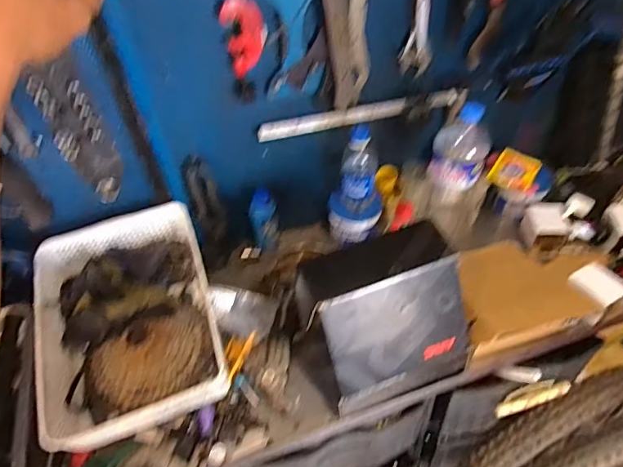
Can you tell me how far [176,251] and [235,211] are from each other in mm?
135

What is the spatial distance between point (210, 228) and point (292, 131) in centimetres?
24.3

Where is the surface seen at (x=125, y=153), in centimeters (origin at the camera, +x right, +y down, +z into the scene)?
(-29.1, -12.4, 71.4)

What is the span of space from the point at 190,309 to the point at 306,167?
337 mm

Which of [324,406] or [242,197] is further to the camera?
[242,197]

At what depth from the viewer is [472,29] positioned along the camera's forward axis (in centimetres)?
77.9

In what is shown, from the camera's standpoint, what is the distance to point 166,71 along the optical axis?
0.666 metres

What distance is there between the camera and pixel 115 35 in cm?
60.0

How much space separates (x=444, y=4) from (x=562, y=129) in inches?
17.21

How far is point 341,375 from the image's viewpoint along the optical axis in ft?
2.034

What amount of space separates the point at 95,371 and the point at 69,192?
0.937 ft

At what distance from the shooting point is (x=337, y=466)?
31.51 inches

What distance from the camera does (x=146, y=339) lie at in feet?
2.160

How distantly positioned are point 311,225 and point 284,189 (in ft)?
0.392

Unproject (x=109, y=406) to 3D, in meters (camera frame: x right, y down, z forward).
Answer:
(-0.286, 0.245, 0.645)

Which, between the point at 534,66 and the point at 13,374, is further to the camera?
the point at 534,66

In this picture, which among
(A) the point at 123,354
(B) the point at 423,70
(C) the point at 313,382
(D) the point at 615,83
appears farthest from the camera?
(D) the point at 615,83

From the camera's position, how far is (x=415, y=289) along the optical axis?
609 mm

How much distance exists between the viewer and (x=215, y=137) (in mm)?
758

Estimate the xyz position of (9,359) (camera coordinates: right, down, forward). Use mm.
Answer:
(-472, 197, 710)

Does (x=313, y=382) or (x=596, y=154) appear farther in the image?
(x=596, y=154)

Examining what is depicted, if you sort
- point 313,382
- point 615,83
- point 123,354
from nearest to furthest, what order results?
1. point 123,354
2. point 313,382
3. point 615,83

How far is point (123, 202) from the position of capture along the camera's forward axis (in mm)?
754
